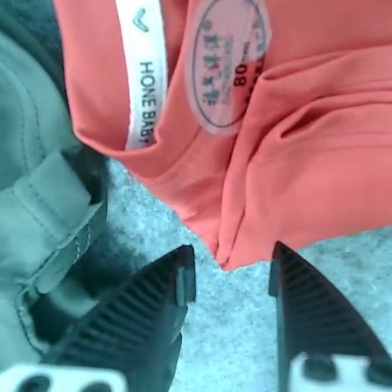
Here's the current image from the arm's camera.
Input: Report the depth value at the white sewn label at pixel x=142, y=70. Report lengths in cm.
Output: 9.5 cm
Input: The spot at x=79, y=121 — depth, in cm?
Output: 9.8 cm
Input: Could you tell me how far apart the white sewn label at pixel x=142, y=70 and the round printed stamp at pixel x=225, y=64 really are, in cm?
Output: 2.2 cm
Input: Determine whether the round printed stamp at pixel x=225, y=64 is positioned at a distance of less than 6 cm from the camera.
Output: no
Input: camera to the spot at x=330, y=50 distance pls
Report lengths in cm.
Output: 10.9 cm
Input: Relative to the camera, is the spot at x=60, y=308 nearer than the spot at x=379, y=305?
Output: yes
Input: If you measured straight from the spot at x=379, y=305 to the spot at x=79, y=121 with a ruler, what would you get, in cm?
Output: 18.0 cm
Input: How far into the scene is the spot at x=43, y=159, counting from the camera, in cm?
Output: 10.5 cm
